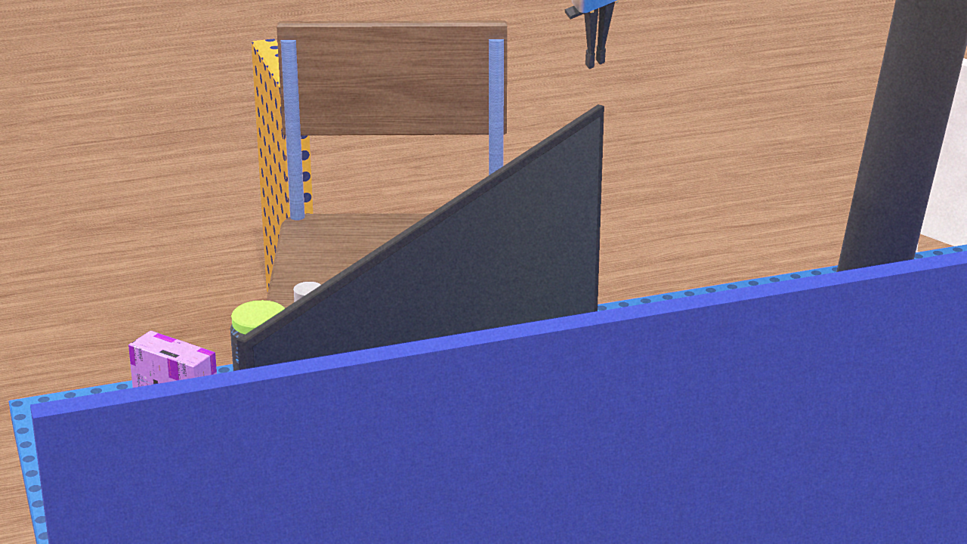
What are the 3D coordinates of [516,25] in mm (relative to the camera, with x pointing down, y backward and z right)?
(-774, -5813, 103)

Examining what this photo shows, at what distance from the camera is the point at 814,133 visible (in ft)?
16.60

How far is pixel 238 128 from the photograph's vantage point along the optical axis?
16.691ft

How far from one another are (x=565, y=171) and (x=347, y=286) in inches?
14.37

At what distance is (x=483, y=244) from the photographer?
1.75 meters

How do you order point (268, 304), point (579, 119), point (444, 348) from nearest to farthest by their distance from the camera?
point (444, 348) < point (579, 119) < point (268, 304)

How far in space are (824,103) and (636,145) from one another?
0.63 metres

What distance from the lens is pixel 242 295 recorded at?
4.24 metres

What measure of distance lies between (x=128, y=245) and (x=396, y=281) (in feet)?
9.62

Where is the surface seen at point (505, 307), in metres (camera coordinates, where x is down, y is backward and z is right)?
(0.035, -1.821, 0.022)

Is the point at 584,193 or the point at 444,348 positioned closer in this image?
the point at 444,348

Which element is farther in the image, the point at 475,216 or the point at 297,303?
the point at 475,216

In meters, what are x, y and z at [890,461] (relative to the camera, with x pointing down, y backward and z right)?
(0.169, -1.656, 0.364)

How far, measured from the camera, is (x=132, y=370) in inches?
82.11

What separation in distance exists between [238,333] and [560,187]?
575 mm

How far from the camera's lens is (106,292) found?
4.25m

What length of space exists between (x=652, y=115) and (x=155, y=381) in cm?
325.5

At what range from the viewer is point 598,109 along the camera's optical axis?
1.88 meters

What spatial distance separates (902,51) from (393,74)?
183.9 centimetres

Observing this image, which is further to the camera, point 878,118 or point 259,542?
point 878,118

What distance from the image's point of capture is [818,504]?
1.65 metres

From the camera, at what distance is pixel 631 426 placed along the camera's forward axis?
154.4cm

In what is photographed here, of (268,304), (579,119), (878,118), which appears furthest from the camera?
(268,304)
